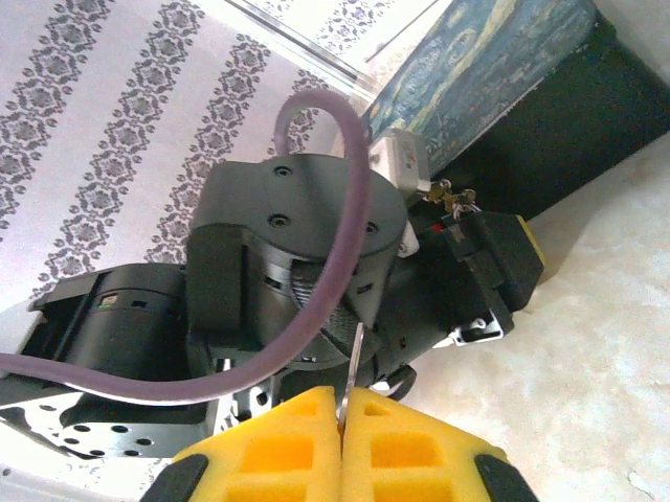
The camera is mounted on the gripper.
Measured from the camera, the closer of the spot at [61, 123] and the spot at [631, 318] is the spot at [631, 318].
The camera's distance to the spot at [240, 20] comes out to 77.3 cm.
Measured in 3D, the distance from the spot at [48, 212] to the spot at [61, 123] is 14.8 cm.
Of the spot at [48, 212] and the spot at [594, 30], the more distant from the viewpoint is the spot at [48, 212].
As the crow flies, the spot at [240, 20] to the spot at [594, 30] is 73.8 cm.
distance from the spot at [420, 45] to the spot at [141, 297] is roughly 32.3 cm
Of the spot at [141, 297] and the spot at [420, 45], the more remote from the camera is the spot at [420, 45].
